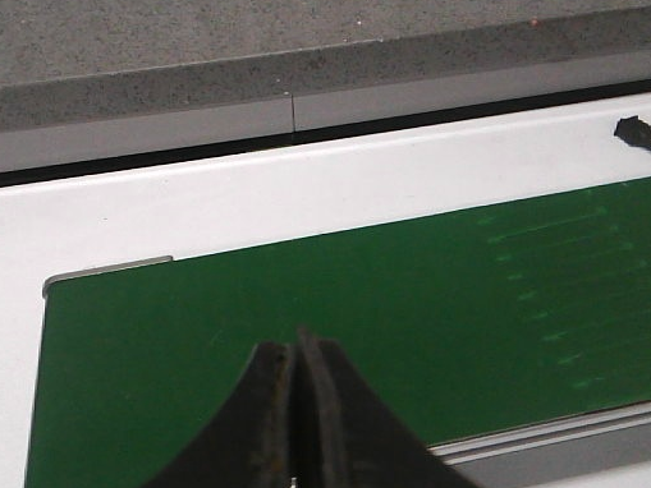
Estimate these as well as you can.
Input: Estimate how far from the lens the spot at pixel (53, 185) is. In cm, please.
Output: 53.8
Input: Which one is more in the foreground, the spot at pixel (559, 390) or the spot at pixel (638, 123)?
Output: spot at pixel (559, 390)
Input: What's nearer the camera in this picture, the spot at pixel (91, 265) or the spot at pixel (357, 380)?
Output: spot at pixel (357, 380)
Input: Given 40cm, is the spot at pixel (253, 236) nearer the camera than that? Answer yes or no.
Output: no
